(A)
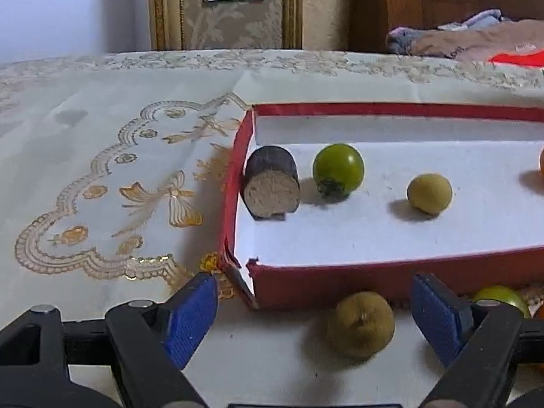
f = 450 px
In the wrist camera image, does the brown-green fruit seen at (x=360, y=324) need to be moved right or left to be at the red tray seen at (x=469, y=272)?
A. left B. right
B. right
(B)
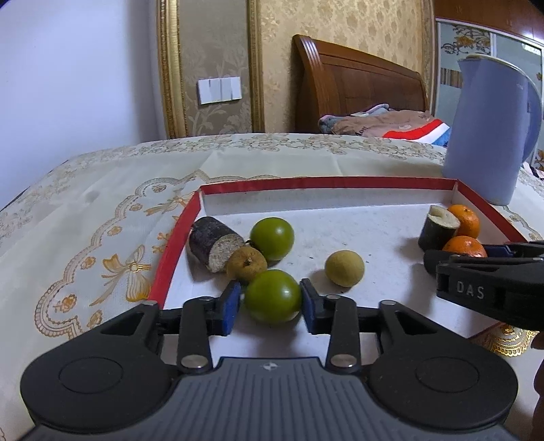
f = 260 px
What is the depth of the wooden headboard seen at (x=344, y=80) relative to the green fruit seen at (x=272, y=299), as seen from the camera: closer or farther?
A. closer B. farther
B. farther
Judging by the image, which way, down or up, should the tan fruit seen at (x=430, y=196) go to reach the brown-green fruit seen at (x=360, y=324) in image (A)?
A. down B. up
A. down
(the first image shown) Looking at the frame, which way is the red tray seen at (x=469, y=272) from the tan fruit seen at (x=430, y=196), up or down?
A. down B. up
A. down
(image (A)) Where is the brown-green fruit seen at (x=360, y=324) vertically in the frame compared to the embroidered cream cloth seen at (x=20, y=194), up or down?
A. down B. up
A. down
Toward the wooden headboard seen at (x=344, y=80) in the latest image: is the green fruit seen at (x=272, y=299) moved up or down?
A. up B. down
A. up
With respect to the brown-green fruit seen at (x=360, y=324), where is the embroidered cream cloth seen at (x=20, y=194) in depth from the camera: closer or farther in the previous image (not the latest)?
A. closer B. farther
B. farther
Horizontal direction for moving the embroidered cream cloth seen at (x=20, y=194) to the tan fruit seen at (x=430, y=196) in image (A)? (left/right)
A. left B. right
B. right
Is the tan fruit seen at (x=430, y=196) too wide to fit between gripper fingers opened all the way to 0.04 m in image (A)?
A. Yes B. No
B. No
